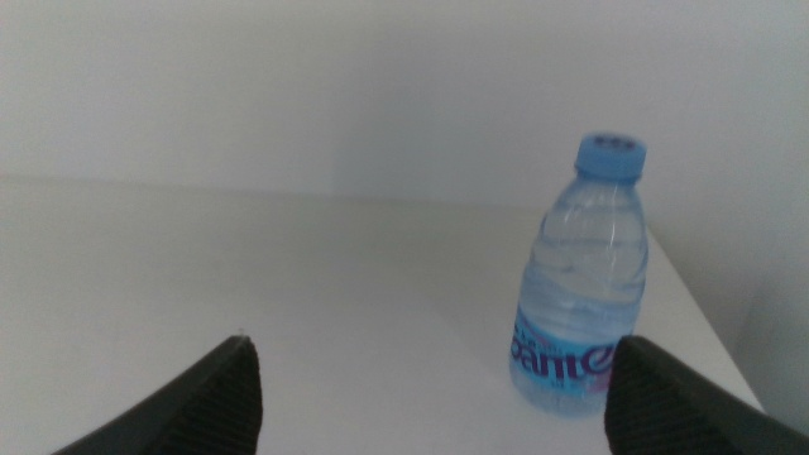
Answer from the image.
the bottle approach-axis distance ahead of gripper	7.1 inches.
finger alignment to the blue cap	3.7 inches to the right and 0.4 inches up.
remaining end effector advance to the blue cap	6.9 inches.
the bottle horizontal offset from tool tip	3.6 inches to the right.
